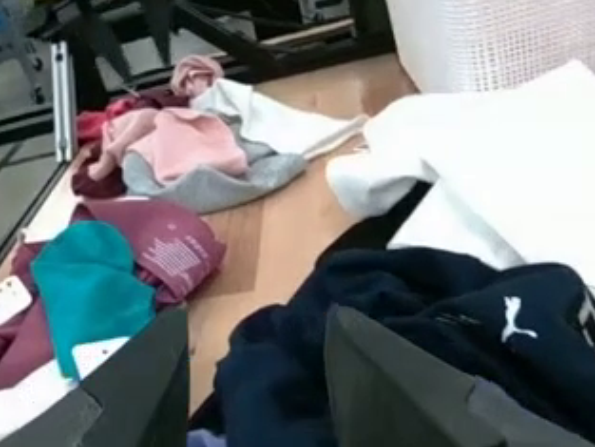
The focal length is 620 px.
Input: Estimate the distance that separates pixel (x=238, y=12) and pixel (x=588, y=40). [centimetres] Digits only.
Output: 76.2
Input: Tell me the distance from the viewpoint to pixel (x=223, y=375). [centimetres] Digits only.
Output: 28.0
Input: Checking: how far is pixel (x=217, y=99) from my camera right now (centimetres)? Digits only.
Output: 60.6
Input: Along the viewing direction, how far away is pixel (x=588, y=40) (centimetres)? Digits only.
Output: 41.1
Input: Who's closer to the camera, pixel (x=122, y=124) or pixel (x=238, y=12)?
Output: pixel (x=122, y=124)
Input: Work out how far pixel (x=122, y=124) is from pixel (x=217, y=99). [centimetres] Digits only.
Output: 9.8
Input: How far would I have to move to get from pixel (x=223, y=375) to pixel (x=238, y=160) in a straight line (centimetres)? Digits only.
Output: 26.5
Input: How far back from the lens is pixel (x=238, y=160) (centimetres)? Digits only.
Output: 51.5
